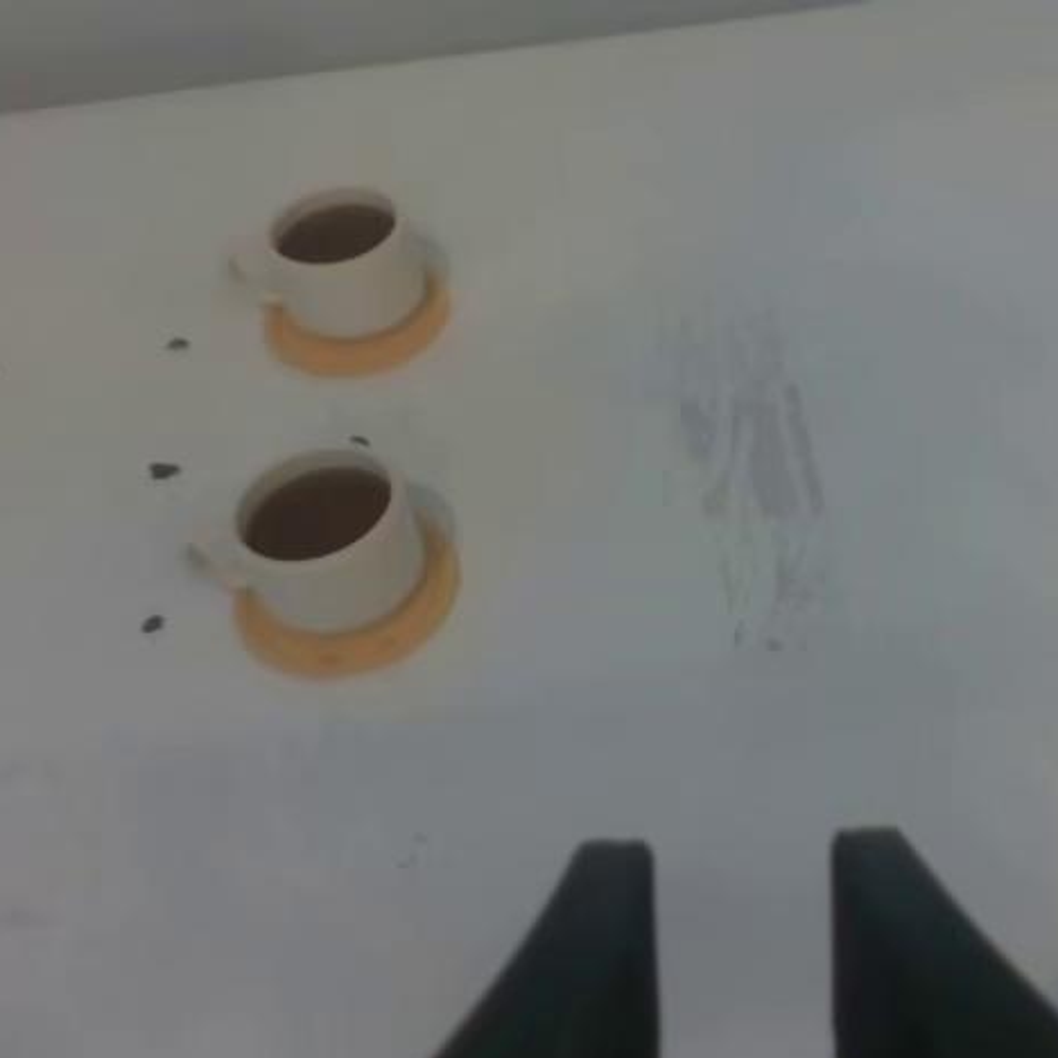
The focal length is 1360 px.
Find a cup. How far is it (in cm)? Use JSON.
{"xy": [342, 258], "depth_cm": 51.8}
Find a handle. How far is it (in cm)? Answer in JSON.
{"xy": [252, 270], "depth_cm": 51.2}
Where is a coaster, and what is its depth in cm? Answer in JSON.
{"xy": [376, 645], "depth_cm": 42.2}
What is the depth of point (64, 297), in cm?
56.2
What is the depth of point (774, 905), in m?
0.359
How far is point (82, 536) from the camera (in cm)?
47.0
